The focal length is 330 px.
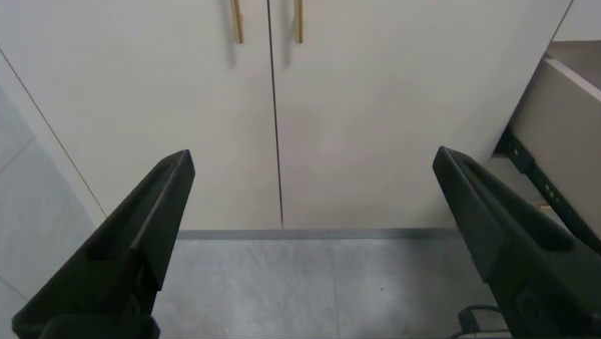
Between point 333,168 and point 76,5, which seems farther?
point 333,168

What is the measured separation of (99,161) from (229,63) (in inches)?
13.11

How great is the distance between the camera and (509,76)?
1.710ft

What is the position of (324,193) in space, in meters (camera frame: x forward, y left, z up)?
(0.687, -0.045, -0.049)

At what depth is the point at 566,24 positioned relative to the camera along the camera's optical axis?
0.47 metres

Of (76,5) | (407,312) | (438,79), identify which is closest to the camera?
(76,5)

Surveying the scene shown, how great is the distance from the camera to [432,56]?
0.49 meters

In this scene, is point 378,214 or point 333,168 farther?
point 378,214

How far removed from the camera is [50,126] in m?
0.56

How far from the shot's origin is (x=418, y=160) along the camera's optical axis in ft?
2.08

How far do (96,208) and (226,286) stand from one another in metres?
0.34

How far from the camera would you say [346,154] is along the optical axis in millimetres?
618

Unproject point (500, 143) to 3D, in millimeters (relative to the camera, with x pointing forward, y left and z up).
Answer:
(626, -371, 48)

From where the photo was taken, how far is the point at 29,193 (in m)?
0.56

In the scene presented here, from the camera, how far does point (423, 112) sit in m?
0.56

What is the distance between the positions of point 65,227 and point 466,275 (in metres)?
0.90

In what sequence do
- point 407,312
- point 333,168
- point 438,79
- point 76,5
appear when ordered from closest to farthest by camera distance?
point 76,5, point 438,79, point 333,168, point 407,312

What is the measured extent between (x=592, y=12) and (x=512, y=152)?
0.23 m

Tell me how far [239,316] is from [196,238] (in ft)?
0.80

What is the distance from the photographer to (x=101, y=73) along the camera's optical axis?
49.3 centimetres

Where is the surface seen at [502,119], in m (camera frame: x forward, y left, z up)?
(0.574, -0.344, 0.085)

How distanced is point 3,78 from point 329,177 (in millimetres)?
563
